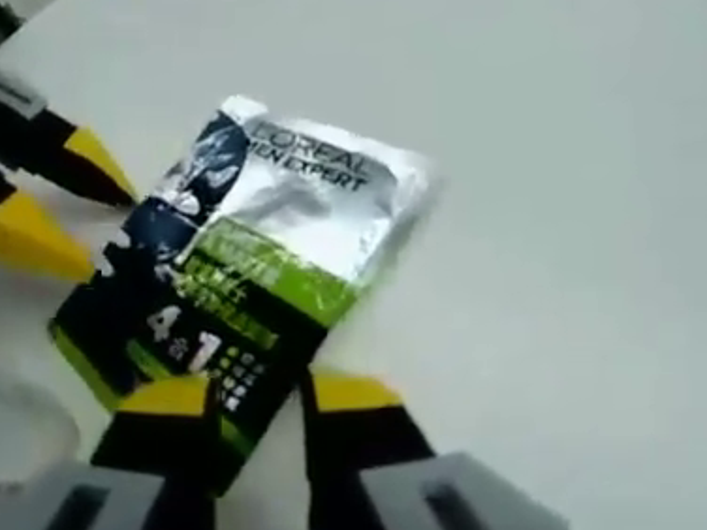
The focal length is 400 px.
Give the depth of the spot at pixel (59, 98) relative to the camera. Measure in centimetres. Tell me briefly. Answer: The camera is 23.4cm from the spot at pixel (59, 98).
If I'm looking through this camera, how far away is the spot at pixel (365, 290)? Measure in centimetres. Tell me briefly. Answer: 14.3cm.
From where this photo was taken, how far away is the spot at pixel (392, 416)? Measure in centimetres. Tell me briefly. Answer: Maybe 9.0cm.
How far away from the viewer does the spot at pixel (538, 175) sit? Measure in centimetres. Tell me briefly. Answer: Its depth is about 15.5cm.
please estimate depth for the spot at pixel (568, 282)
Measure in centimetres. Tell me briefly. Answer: About 13.5cm.
